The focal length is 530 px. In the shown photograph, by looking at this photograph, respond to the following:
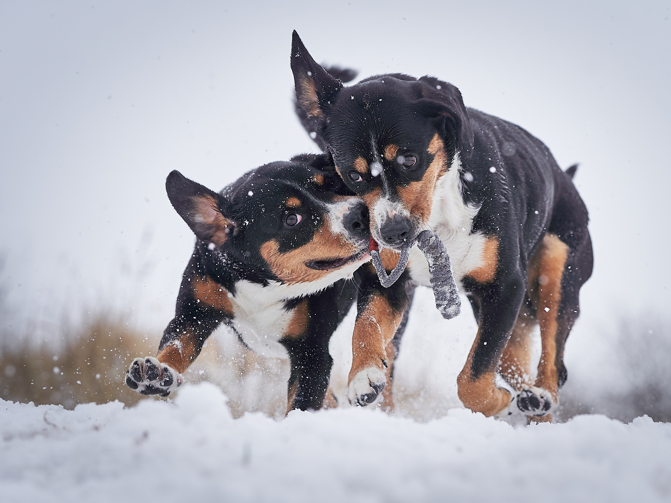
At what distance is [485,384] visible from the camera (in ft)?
11.1

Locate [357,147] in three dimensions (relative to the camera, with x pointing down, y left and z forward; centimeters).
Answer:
(-66, -14, 336)

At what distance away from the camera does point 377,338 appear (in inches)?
132

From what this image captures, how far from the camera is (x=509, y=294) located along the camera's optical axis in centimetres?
351

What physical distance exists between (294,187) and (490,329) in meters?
1.66

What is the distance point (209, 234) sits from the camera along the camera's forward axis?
3857 mm

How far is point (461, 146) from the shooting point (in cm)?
346

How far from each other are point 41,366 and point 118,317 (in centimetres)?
172

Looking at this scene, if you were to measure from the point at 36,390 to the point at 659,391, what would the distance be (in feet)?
40.8

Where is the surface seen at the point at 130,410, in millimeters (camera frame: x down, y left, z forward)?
(608, 783, 2017)

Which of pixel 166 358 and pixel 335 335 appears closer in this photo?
pixel 166 358

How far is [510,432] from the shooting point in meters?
2.12

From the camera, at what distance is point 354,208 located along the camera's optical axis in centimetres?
361

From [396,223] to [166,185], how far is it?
1627 millimetres

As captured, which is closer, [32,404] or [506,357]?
[32,404]

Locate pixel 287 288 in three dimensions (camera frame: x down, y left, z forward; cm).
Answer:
(28, 36, 400)

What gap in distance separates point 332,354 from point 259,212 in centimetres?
133

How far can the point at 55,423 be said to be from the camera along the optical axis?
2157mm

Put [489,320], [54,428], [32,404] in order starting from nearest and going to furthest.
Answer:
[54,428] → [32,404] → [489,320]

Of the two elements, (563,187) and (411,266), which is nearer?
(411,266)

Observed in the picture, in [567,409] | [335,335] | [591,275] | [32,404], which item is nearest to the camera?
[32,404]

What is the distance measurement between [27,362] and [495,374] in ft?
29.6

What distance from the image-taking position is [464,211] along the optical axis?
11.8 feet
